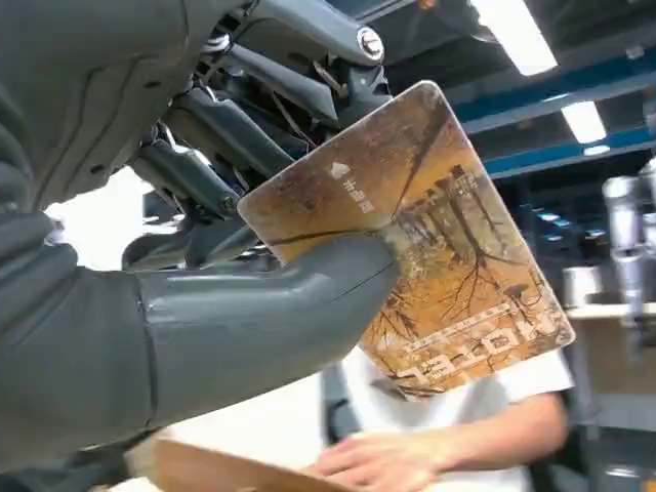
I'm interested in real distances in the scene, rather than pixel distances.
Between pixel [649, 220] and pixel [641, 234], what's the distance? around 58 mm
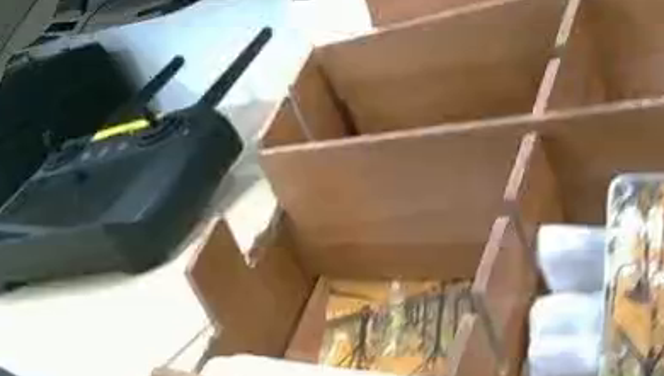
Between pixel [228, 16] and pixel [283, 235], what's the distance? around 440 mm
